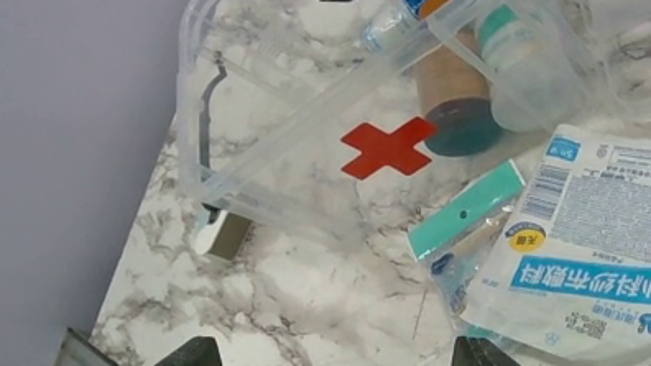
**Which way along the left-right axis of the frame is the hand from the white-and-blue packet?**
left

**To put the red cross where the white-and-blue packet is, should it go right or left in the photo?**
right

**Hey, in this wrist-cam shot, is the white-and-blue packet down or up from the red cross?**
down

